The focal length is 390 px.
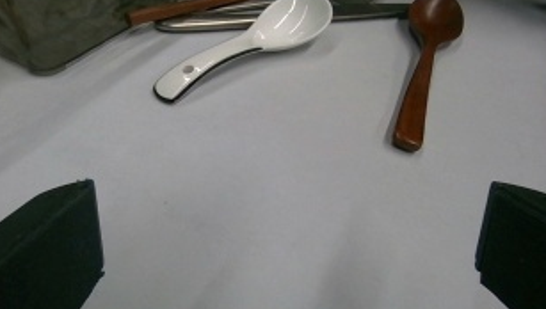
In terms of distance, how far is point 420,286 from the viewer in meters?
0.151

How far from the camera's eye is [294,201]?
170 millimetres

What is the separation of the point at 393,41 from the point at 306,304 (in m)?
0.213

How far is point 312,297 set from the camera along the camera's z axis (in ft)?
0.460

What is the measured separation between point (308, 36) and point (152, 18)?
9.8 centimetres

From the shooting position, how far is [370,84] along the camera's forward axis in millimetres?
242

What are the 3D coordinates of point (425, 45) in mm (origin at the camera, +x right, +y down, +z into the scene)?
(103, -74, 269)

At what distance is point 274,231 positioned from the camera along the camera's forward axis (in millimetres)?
157

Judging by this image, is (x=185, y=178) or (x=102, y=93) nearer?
(x=185, y=178)

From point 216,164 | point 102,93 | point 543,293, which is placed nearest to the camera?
point 543,293

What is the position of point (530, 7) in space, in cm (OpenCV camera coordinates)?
(23.6, -13.4, 36.9)

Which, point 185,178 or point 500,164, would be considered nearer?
point 185,178

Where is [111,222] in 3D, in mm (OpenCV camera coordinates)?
(-64, 27, 148)

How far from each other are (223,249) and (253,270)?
0.047ft

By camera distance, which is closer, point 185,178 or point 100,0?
point 185,178

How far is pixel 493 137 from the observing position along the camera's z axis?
0.736 ft

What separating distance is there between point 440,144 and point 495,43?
148mm

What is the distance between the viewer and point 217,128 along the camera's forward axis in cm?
19.3

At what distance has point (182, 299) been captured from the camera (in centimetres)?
13.2

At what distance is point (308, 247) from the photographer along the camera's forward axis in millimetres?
155

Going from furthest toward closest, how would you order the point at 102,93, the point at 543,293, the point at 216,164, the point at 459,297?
the point at 102,93
the point at 216,164
the point at 459,297
the point at 543,293

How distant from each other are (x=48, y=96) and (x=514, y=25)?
0.357 meters

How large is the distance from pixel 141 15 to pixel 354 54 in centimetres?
13.9
